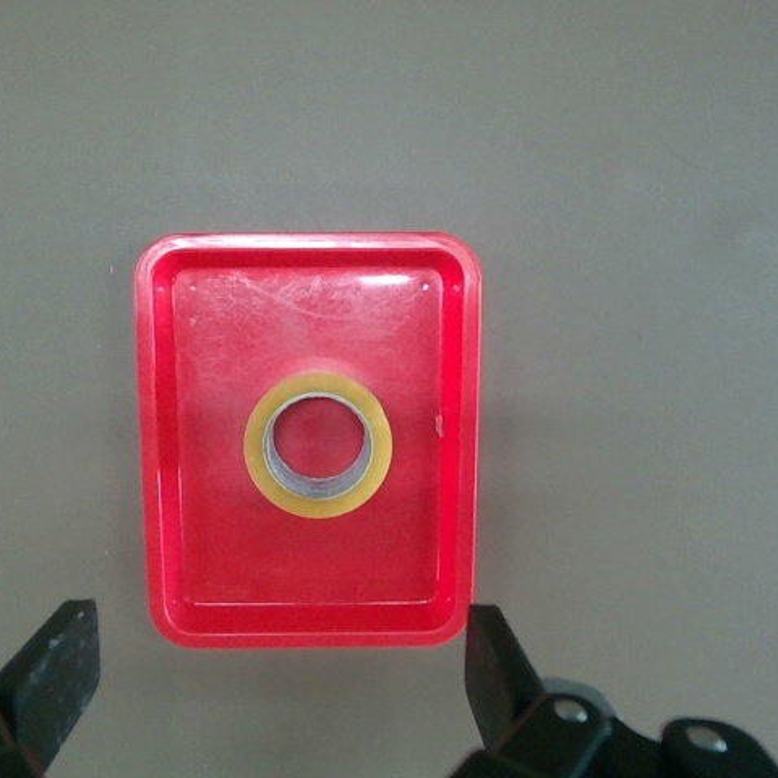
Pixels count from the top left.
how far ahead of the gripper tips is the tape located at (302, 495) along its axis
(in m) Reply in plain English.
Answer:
Still 0.314 m.
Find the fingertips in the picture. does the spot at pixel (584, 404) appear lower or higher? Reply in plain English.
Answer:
The spot at pixel (584, 404) is higher in the picture.
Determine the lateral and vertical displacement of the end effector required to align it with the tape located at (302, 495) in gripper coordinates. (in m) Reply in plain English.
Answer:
It's 0.007 m left and 0.056 m down.
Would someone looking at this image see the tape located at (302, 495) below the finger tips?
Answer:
No.
